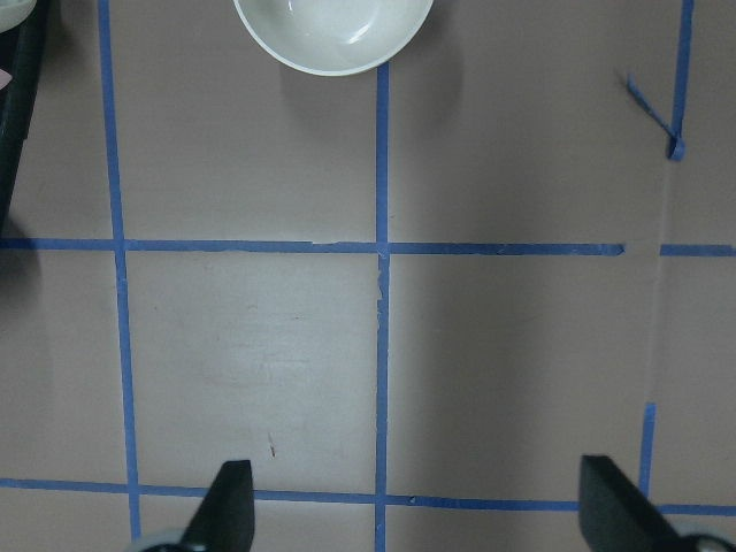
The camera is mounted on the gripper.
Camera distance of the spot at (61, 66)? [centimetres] 45.9
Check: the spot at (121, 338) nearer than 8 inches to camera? No
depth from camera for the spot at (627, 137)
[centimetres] 44.2
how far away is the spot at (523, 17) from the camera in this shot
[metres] 0.432
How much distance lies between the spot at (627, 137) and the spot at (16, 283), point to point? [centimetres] 55.5
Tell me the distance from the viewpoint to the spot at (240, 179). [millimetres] 465
